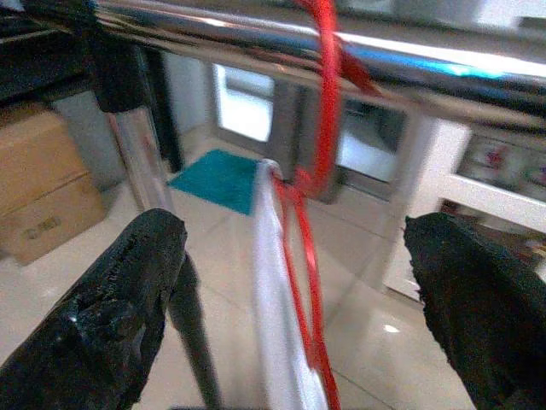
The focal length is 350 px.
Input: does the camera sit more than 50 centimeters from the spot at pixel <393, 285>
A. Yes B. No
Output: A.
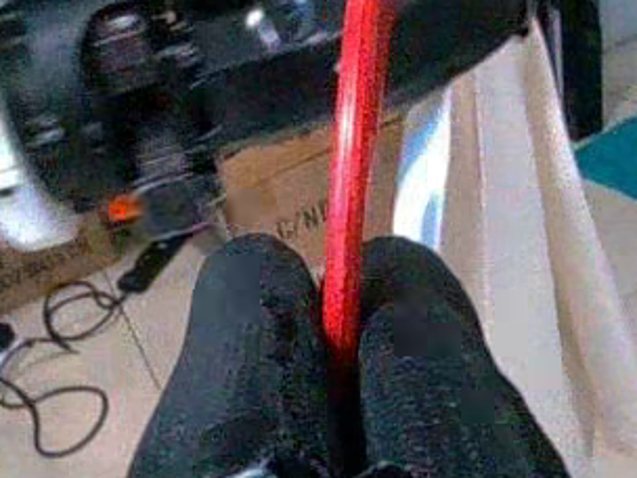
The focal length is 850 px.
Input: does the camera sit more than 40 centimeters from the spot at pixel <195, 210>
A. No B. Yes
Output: A.
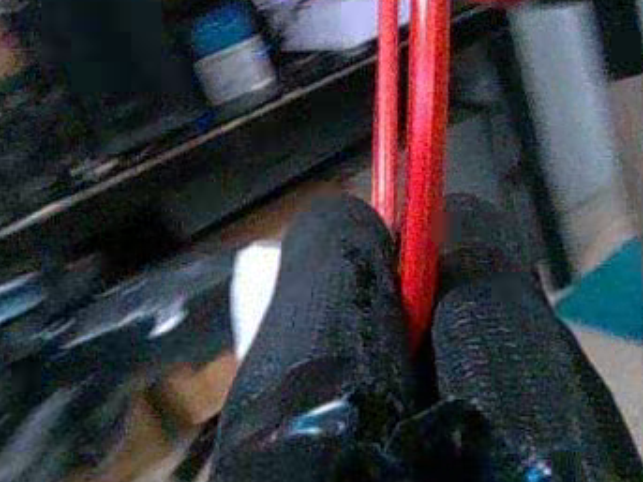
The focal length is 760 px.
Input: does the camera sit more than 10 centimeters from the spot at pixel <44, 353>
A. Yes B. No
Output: A.
